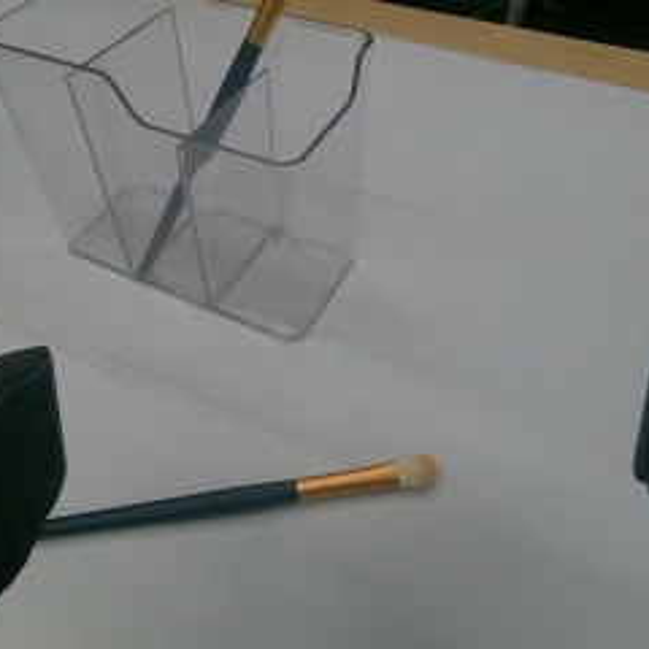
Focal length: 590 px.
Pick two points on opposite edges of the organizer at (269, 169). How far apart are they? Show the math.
Real size ~ 13.0 cm
Edge pixels: (29, 152), (358, 180)
Size in pixels = sqrt((358 - 29)**2 + (180 - 152)**2) = 330 px
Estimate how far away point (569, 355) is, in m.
0.234
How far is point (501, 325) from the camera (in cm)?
24.5
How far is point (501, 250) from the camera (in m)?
0.274
